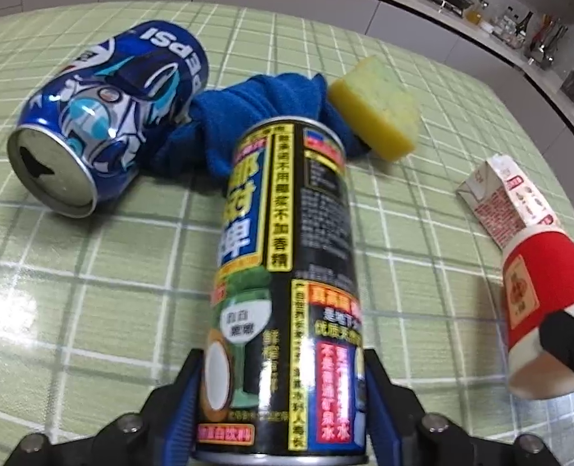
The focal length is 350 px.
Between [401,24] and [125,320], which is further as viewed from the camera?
[401,24]

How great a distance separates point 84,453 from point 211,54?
0.295 metres

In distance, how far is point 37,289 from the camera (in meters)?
0.118

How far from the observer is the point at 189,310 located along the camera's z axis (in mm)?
133

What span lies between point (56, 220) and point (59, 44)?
0.234 meters

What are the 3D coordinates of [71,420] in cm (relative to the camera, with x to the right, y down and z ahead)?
(-7.9, 6.6, 9.3)

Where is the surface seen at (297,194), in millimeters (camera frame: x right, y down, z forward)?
(3, -13, 113)

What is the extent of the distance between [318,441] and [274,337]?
2.9cm

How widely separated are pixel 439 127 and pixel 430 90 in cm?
8.6

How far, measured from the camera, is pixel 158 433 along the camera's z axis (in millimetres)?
66

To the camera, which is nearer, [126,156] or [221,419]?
[221,419]

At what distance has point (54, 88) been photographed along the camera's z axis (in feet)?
0.351

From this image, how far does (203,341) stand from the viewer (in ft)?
0.417

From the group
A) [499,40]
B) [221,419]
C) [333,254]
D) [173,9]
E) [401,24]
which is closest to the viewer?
[221,419]

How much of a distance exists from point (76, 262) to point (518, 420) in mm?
242

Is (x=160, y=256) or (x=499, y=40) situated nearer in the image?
(x=160, y=256)

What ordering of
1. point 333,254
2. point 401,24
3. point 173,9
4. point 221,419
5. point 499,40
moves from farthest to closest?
point 499,40
point 401,24
point 173,9
point 333,254
point 221,419

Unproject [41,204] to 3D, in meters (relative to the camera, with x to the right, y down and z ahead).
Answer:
(-0.124, -0.018, 0.142)

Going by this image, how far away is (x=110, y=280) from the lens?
13.1 centimetres

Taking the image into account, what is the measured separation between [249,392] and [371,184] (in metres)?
0.161

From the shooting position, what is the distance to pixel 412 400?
0.080 m

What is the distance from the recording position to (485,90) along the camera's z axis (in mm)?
442

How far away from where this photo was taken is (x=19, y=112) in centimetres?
17.7
